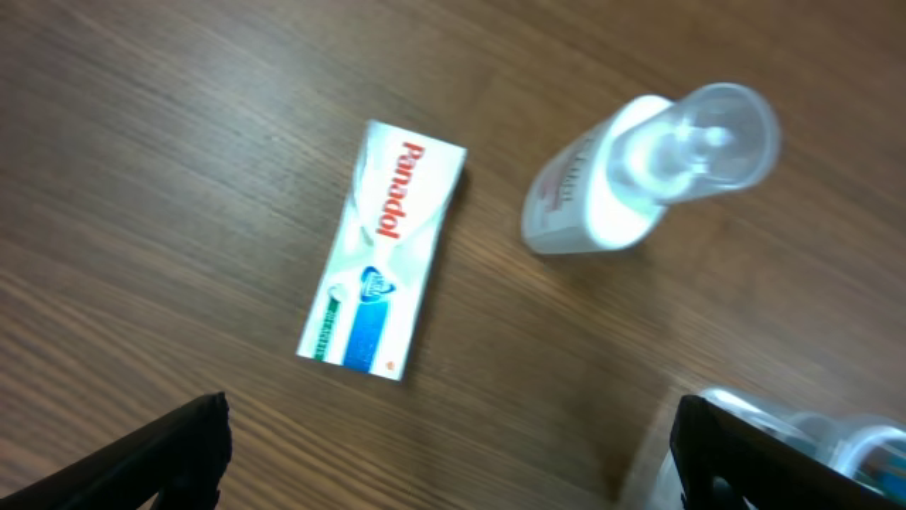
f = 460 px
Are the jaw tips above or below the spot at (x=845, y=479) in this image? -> above
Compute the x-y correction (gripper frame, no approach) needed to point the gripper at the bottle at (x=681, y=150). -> 6.3 cm to the right, 4.3 cm up
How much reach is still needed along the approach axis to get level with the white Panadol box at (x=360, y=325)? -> approximately 11.2 cm
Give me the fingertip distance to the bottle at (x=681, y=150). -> approximately 9.4 cm
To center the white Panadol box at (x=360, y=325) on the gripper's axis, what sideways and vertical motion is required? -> 4.4 cm to the left, 5.4 cm down
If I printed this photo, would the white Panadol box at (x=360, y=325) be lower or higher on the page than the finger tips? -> higher
